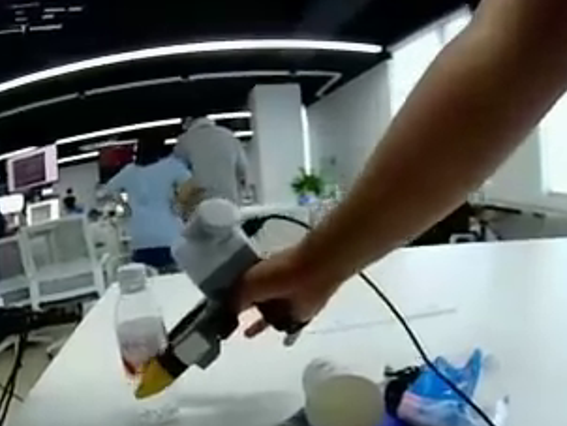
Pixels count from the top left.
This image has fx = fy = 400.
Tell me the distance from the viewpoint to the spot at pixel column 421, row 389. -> ~357 mm
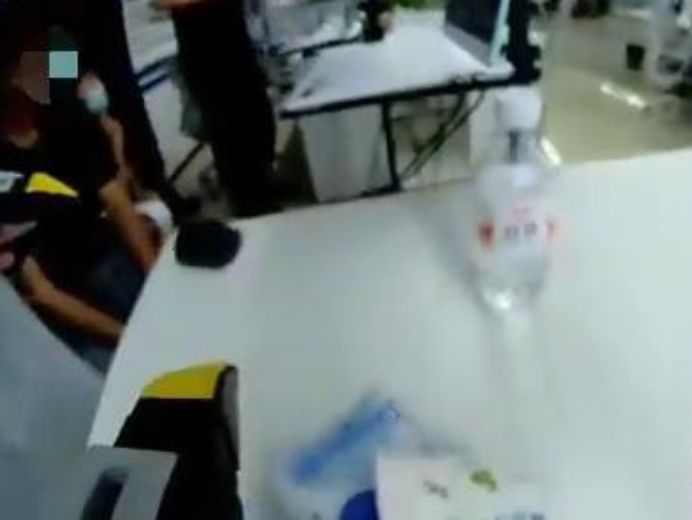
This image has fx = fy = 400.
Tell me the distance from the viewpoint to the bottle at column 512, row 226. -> ~256 mm
